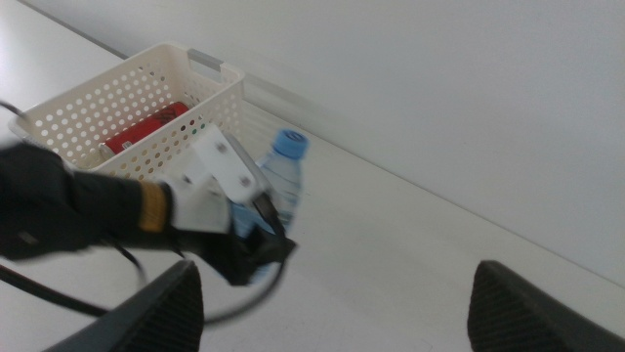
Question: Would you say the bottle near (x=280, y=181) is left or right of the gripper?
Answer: left

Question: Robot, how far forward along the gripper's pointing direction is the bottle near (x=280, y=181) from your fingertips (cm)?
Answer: 28.4cm

